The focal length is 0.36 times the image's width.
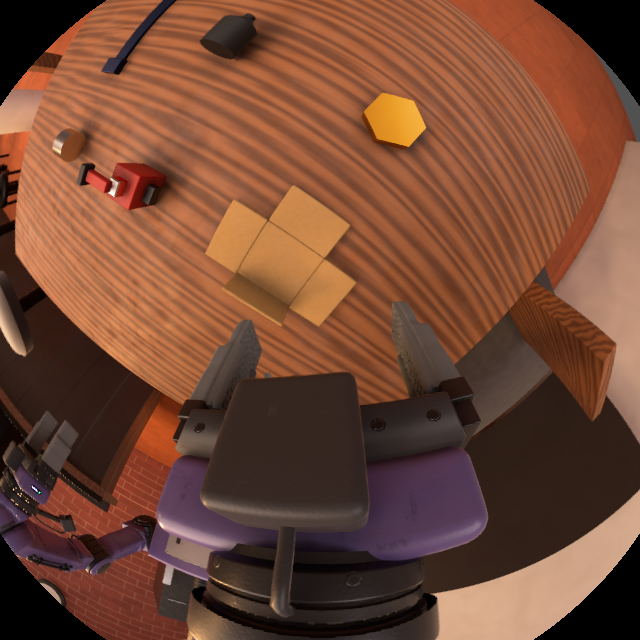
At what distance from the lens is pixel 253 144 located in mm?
201

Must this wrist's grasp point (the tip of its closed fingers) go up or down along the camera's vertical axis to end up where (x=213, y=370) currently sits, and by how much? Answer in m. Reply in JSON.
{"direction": "down", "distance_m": 0.021}

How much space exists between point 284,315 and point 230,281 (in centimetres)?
7.5

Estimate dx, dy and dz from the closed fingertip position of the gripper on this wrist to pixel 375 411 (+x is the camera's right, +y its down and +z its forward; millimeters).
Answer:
(15, 23, -91)

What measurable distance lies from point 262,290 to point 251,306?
4.1 centimetres

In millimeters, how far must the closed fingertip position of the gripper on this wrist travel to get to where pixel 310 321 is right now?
157

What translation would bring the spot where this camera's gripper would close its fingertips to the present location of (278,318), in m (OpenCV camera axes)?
(-0.049, -0.007, 0.102)

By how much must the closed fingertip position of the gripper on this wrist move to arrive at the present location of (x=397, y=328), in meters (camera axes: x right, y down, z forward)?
(0.045, 0.000, -0.022)

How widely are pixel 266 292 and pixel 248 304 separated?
44mm

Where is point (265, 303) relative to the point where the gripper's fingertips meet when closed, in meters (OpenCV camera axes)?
(-0.065, -0.025, 0.107)

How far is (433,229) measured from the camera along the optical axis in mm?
247

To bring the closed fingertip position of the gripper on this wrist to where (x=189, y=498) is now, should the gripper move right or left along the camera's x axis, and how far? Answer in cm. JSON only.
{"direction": "left", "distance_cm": 3.9}

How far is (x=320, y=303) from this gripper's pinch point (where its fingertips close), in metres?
0.139

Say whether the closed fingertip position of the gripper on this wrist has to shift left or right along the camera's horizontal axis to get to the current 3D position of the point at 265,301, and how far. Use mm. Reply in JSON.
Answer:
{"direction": "left", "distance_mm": 66}

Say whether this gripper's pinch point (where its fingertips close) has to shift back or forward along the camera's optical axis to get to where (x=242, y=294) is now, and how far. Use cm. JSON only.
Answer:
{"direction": "forward", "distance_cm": 9.0}

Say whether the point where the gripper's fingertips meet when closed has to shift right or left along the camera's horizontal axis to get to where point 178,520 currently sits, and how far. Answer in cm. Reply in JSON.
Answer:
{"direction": "left", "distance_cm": 4.1}

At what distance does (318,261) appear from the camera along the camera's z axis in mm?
267

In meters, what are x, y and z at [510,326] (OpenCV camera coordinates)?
(0.663, 0.023, 0.616)

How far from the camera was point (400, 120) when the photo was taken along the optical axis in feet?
0.557

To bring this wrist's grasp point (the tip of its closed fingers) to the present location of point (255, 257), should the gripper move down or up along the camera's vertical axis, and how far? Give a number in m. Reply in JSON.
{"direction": "up", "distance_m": 0.080}
